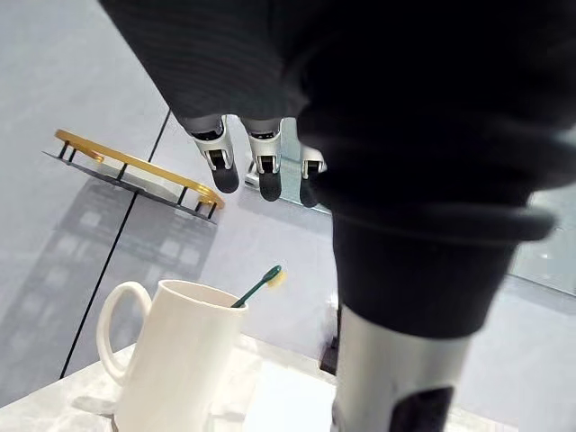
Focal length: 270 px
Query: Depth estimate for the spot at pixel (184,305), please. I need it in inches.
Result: Close to 7.7 in.
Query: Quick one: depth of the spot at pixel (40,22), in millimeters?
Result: Somewhere near 617 mm.
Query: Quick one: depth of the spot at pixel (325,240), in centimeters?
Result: 56.6 cm or so.
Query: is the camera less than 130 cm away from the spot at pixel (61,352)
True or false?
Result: True.
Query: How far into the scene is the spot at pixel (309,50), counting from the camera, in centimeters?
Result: I'd say 4.9 cm.
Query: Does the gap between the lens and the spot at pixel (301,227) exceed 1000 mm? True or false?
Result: False.
